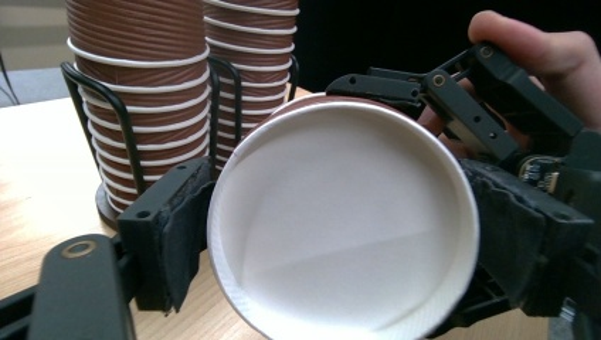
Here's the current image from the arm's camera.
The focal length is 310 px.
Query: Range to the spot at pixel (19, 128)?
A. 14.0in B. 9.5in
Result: A
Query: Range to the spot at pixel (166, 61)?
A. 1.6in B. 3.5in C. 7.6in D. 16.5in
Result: C
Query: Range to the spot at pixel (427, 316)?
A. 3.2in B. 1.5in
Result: A
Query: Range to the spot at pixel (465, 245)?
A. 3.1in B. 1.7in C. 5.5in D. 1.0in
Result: A
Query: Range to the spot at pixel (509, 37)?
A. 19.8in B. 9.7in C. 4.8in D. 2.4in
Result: C
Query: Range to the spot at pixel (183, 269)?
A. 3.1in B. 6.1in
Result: A
